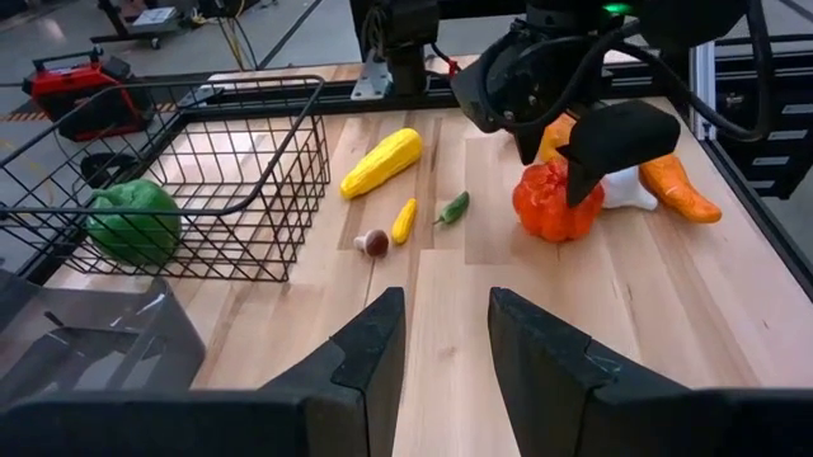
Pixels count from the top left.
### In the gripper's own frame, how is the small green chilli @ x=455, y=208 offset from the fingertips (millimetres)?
The fingertips will meet the small green chilli @ x=455, y=208 after a gripper-frame move of 36 millimetres to the right, 69 millimetres down and 318 millimetres forward.

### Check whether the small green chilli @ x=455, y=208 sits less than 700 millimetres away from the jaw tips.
yes

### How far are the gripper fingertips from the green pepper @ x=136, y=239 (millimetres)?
Measured at the fingertips, my distance to the green pepper @ x=136, y=239 is 401 millimetres.

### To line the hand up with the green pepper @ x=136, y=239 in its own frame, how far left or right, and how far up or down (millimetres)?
The alignment correction needed for the green pepper @ x=136, y=239 in the tool frame is 279 millimetres to the left and 87 millimetres down.

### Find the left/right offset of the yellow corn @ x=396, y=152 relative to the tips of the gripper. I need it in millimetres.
The lateral shift required before the jaws line up with the yellow corn @ x=396, y=152 is 27 millimetres to the left.

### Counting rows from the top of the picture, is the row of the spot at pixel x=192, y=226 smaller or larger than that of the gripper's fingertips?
The row number is smaller for the spot at pixel x=192, y=226.

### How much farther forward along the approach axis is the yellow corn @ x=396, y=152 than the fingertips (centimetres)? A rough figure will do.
Measured along the approach axis, the fingertips are short of the yellow corn @ x=396, y=152 by 39 centimetres.

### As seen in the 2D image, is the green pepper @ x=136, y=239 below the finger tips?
No.

